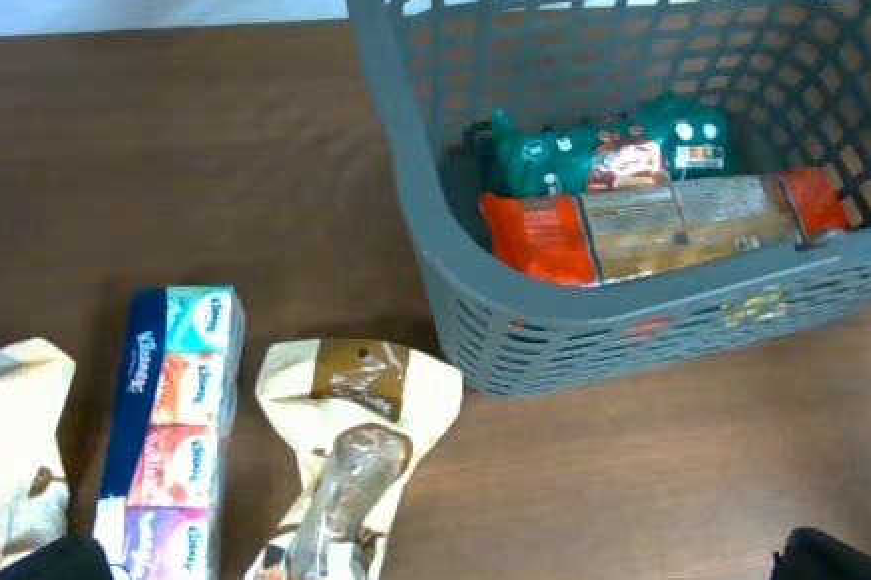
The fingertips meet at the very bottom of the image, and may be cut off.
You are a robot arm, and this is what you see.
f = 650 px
[request] Robot, how far are your fingertips from the beige snack packet seen at x=361, y=397?
[reply] 37.7 cm
[request] Does aligning the hand with the tissue multipack seen at x=184, y=341 involve moving right? Answer yes or no.
[reply] No
[request] Compute the depth of the tissue multipack seen at x=184, y=341 in camera coordinates.
[reply] 45.8 cm
